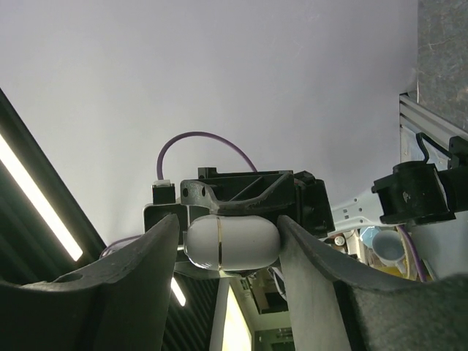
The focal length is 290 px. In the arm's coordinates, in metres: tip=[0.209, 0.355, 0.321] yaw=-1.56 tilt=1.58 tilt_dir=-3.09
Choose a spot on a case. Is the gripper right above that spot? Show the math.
Case: pixel (234, 241)
Where the gripper would land: (229, 215)
Offset right in the picture ≈ -0.013 m
Offset up in the picture ≈ 0.021 m (measured in the arm's xy plane; from this camera angle, the point appears below the landing spot)
Picture right, in the arm's axes = (cos(yaw), sin(yaw)) = (cos(-1.56), sin(-1.56)) = (0.011, -1.000)
Picture up, in the arm's axes = (-sin(yaw), cos(yaw)) = (1.000, 0.011)
Move = offset right · picture right + offset up · picture up = -0.013 · (0.011, -1.000) + 0.021 · (1.000, 0.011) = (0.021, 0.013) m
New position = tip + move = (0.209, 0.355) + (0.021, 0.013) = (0.230, 0.368) m
Distance to move = √(0.021² + 0.013²) = 0.025 m
Lined up (within 0.02 m)? 0.025 ≥ 0.02, so no
